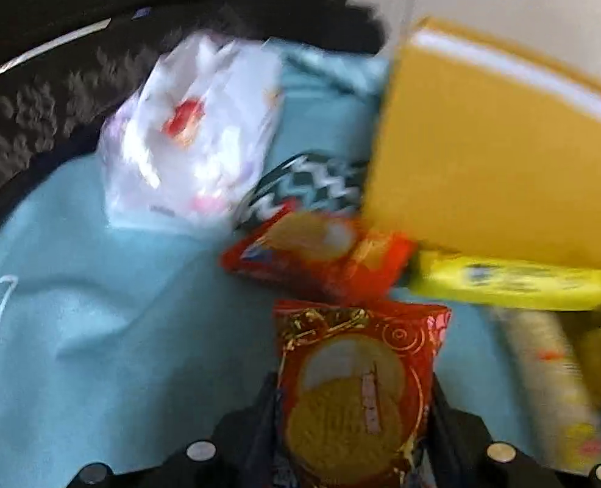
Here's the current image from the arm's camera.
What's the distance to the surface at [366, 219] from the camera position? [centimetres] Around 20.7 cm
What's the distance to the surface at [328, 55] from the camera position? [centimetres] Around 37.5 cm
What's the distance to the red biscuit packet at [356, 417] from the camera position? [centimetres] Around 8.8 cm
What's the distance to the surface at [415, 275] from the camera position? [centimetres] Around 18.7 cm
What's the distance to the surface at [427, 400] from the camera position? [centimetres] Around 8.8 cm
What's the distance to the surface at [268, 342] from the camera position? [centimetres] Around 16.6 cm
